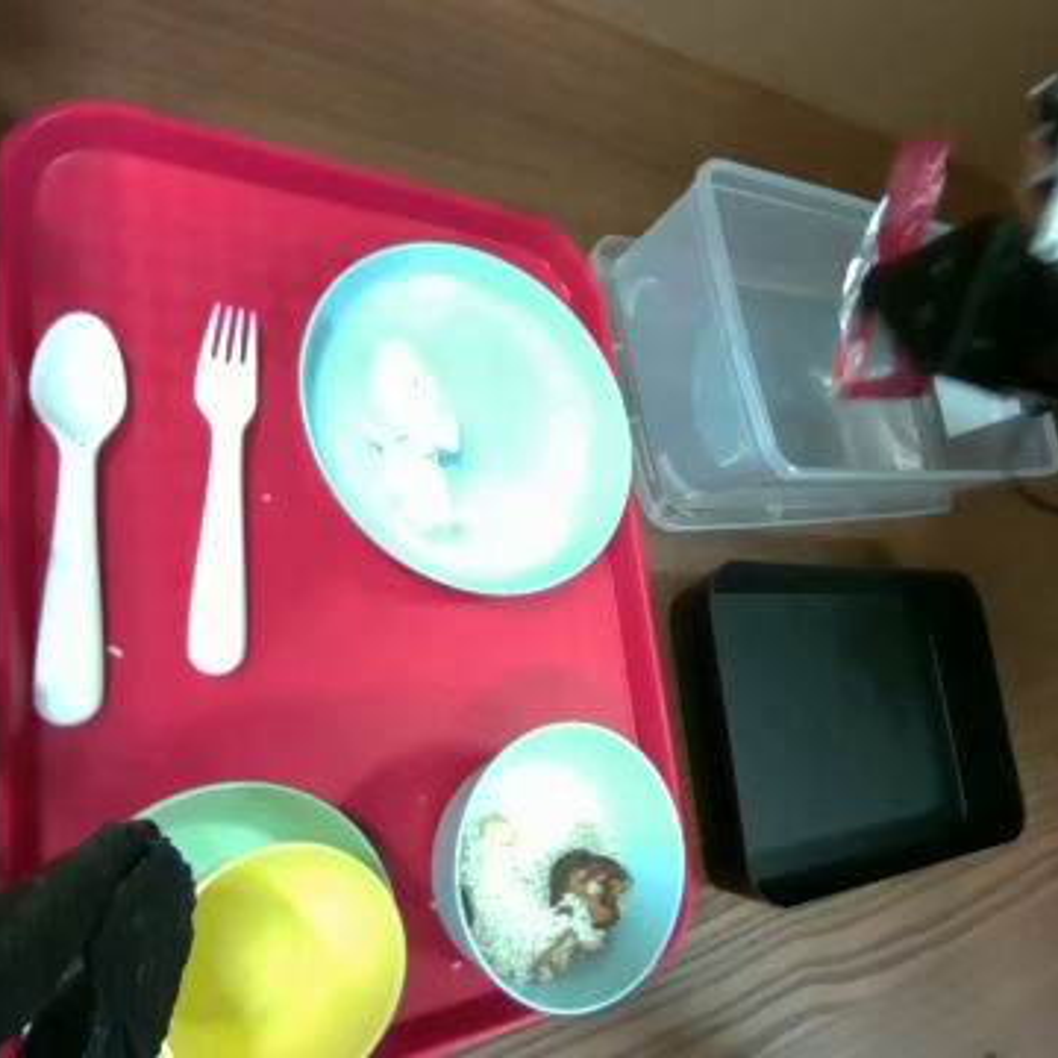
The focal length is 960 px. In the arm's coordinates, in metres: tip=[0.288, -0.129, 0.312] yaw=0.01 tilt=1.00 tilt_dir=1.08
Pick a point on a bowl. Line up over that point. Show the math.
Bowl: pixel (574, 765)
Spot straight below the gripper: (87, 883)
Offset right in the image ≈ 0.203 m
Offset up in the image ≈ 0.060 m
Image right, in the arm's axes = (cos(yaw), sin(yaw)) = (cos(0.01), sin(0.01)) = (1.000, 0.010)
Image up, in the arm's axes = (-sin(yaw), cos(yaw)) = (-0.010, 1.000)
Move = offset right × image right + offset up × image up = 0.203 × (1.000, 0.010) + 0.060 × (-0.010, 1.000) = (0.202, 0.062) m
Target = tip + move = (0.288, -0.129) + (0.202, 0.062) = (0.490, -0.067) m
Length of the move = √(0.202² + 0.062²) = 0.211 m
Lined up to begin with (within 0.02 m)? 0.211 ≥ 0.02, so no
